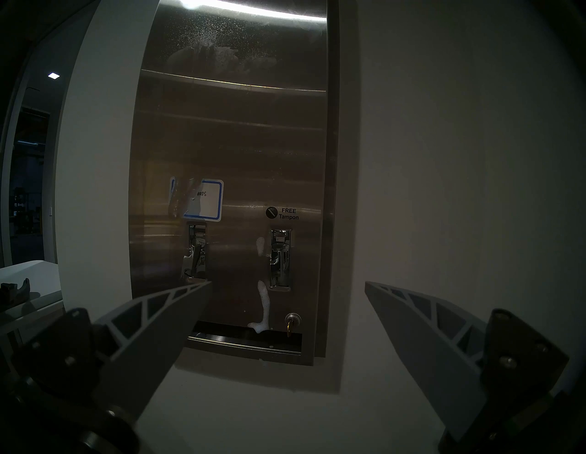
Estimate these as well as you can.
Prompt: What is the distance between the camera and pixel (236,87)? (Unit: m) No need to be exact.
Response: 0.30

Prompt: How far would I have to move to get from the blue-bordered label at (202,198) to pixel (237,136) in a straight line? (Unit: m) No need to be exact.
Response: 0.10

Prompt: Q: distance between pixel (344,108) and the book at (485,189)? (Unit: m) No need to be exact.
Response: Not in this picture.

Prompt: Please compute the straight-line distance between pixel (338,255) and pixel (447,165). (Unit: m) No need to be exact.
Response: 0.23

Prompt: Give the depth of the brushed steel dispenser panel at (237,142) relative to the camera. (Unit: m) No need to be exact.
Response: 0.30

